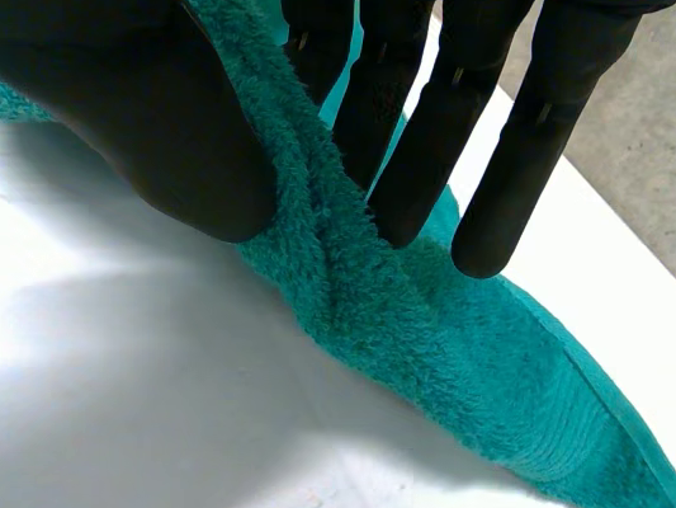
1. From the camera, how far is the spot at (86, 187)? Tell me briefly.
The range from the camera to the spot at (86, 187) is 16.1 centimetres.
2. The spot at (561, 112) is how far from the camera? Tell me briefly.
The z-distance from the camera to the spot at (561, 112) is 11.6 centimetres.
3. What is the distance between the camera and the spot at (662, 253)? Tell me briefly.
Along the camera's viewing axis, the spot at (662, 253) is 55.9 centimetres out.
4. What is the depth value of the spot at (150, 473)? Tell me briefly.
The spot at (150, 473) appears at a camera distance of 11.7 centimetres.
